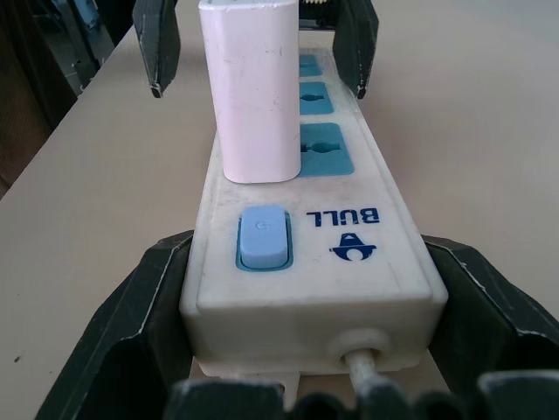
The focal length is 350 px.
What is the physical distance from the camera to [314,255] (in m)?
0.077

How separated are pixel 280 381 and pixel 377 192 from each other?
0.053 metres

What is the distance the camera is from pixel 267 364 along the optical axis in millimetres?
77

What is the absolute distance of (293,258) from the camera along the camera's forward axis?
7.7cm

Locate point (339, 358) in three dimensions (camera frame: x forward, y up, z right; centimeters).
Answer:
(7.5, -3.2, 1.4)

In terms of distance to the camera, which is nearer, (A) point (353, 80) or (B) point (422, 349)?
(B) point (422, 349)

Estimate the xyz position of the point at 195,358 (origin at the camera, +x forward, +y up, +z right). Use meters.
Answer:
(0.076, -0.033, -0.018)

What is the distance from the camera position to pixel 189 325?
69mm

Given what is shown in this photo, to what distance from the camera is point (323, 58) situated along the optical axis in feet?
0.593

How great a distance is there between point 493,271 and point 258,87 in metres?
0.066

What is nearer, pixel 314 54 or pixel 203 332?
pixel 203 332

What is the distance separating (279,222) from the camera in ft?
0.263

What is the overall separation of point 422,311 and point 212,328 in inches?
1.68

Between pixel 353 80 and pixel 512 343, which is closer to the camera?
pixel 512 343

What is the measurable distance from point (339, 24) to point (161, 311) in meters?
0.143

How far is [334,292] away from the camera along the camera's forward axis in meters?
0.069

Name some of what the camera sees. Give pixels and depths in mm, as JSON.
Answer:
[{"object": "power strip", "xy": [314, 262], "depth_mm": 75}]

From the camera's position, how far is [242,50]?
7.9 cm
